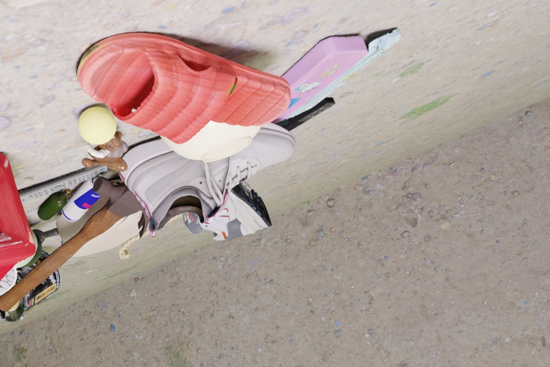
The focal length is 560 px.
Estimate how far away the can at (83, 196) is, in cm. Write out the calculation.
Edge pixels: (97, 177), (61, 216)
Physical size across the line of sight ~ 8.1 cm
Size in the image = sqrt((97 - 61)**2 + (216 - 177)**2) = 53 px
Distance = focal length * physical size / size in the image = 560 * 8.1 / 53 = 85.6 cm
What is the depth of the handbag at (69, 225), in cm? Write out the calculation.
Edge pixels: (76, 191), (138, 234)
Physical size across the line of sight ~ 13.3 cm
Size in the image = sqrt((138 - 76)**2 + (234 - 191)**2) = 75 px
Distance = focal length * physical size / size in the image = 560 * 13.3 / 75 = 99.3 cm
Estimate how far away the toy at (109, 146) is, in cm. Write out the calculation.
Edge pixels: (81, 161), (125, 161)
Physical size across the line of sight ~ 5.3 cm
Size in the image = 125 - 81 = 44 px
Distance = focal length * physical size / size in the image = 560 * 5.3 / 44 = 67.5 cm
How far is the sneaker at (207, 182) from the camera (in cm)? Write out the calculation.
Edge pixels: (119, 174), (293, 151)
Physical size across the line of sight ~ 25.0 cm
Size in the image = sqrt((293 - 119)**2 + (174 - 151)**2) = 176 px
Distance = focal length * physical size / size in the image = 560 * 25.0 / 176 = 79.5 cm
